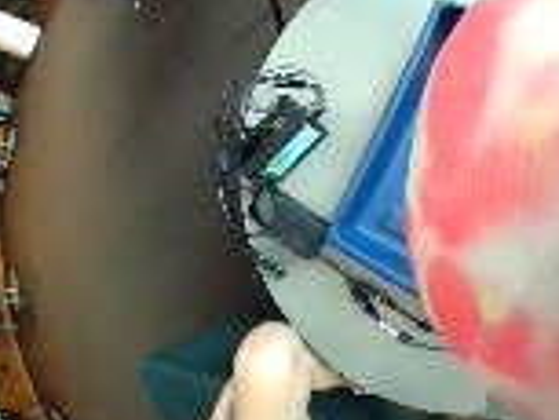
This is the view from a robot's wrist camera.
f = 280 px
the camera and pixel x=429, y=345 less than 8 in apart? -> nope
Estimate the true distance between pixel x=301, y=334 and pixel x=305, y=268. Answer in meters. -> 0.131
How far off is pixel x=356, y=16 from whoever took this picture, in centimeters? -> 46.0
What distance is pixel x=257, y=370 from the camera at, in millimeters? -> 504
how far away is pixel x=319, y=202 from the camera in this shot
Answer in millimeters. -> 511
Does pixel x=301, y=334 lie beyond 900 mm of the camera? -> nope
